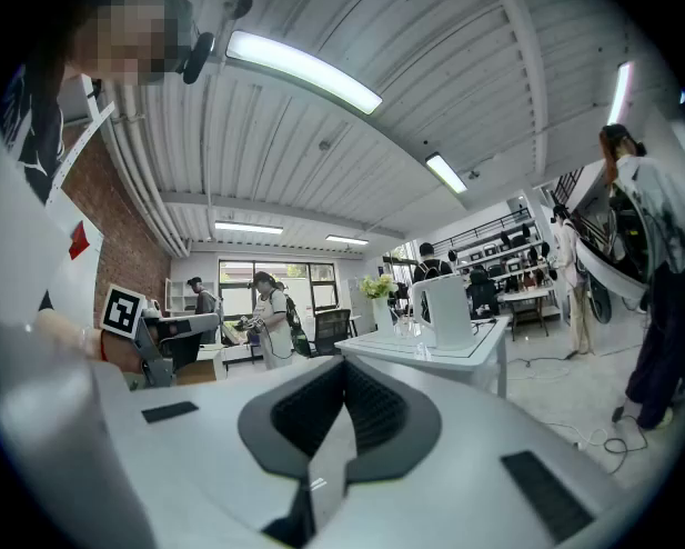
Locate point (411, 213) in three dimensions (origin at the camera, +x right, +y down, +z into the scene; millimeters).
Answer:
(1605, -1416, 3621)

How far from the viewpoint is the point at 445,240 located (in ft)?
21.356

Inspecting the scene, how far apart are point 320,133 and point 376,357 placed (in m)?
2.198

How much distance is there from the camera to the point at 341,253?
17.608 ft

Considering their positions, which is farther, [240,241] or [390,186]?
[240,241]

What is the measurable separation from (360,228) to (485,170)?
279.1 cm

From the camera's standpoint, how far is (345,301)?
5.033 m

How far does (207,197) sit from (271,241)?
6.913 feet

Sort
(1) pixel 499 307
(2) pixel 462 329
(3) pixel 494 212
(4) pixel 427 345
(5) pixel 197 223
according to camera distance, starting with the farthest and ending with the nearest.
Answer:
(3) pixel 494 212
(5) pixel 197 223
(1) pixel 499 307
(4) pixel 427 345
(2) pixel 462 329

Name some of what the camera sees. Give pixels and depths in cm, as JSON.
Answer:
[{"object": "kettle", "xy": [443, 311], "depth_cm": 51.3}]

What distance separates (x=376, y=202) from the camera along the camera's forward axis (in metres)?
3.106

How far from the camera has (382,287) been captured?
3.051 ft

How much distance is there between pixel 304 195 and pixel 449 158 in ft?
7.833

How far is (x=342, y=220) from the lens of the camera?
351.2 centimetres

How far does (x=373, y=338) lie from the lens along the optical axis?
92.4cm

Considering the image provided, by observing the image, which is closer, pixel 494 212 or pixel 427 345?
pixel 427 345

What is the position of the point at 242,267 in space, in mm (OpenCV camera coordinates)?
(-2712, -195, 4163)

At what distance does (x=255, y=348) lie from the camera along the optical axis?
3.568m
